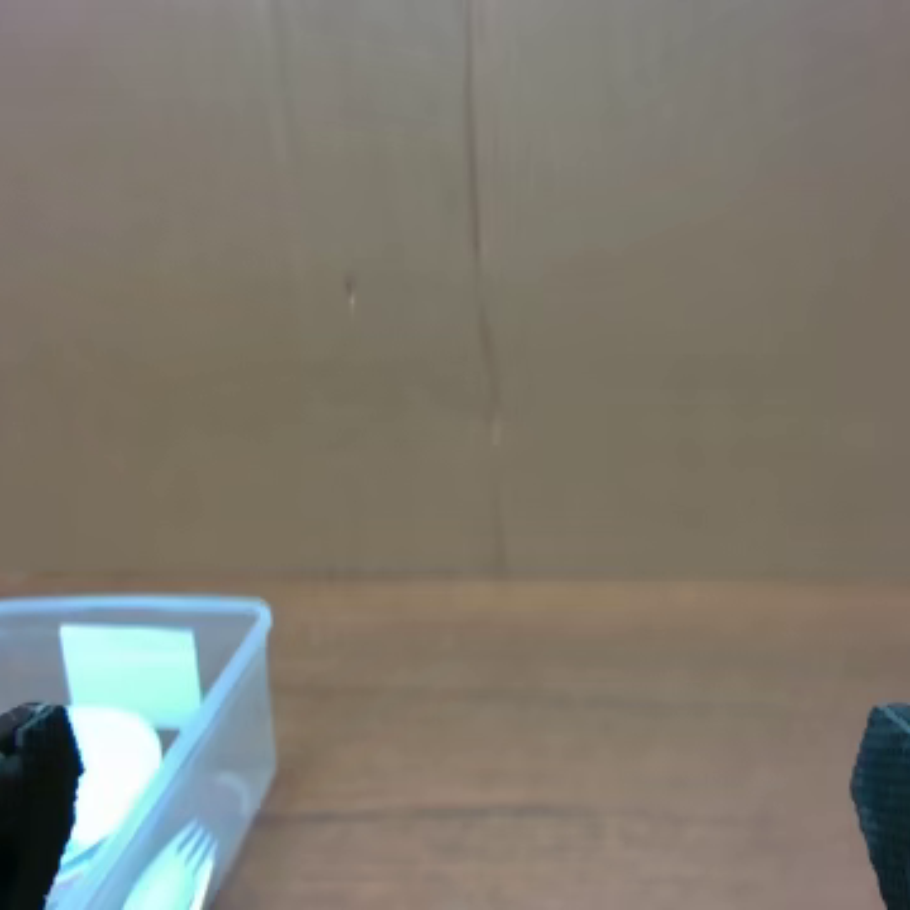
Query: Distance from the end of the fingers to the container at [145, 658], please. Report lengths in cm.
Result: 40.9 centimetres
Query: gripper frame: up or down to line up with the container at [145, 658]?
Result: down
